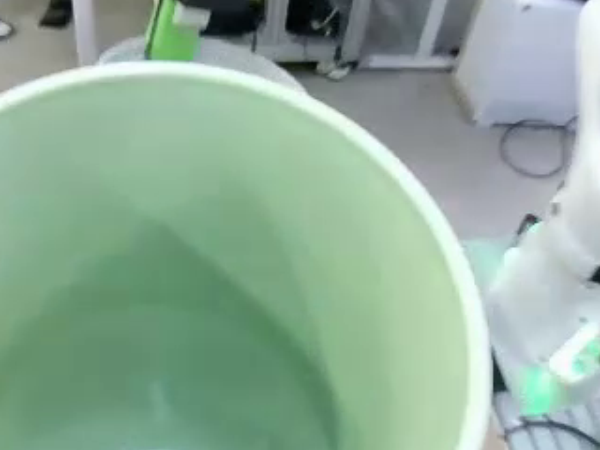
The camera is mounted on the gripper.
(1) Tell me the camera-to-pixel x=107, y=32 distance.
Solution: 7.8 ft
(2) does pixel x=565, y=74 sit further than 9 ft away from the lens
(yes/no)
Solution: no
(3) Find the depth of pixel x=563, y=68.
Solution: 7.0 ft
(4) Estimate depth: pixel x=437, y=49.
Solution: 8.2 ft
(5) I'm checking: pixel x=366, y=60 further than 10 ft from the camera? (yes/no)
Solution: no
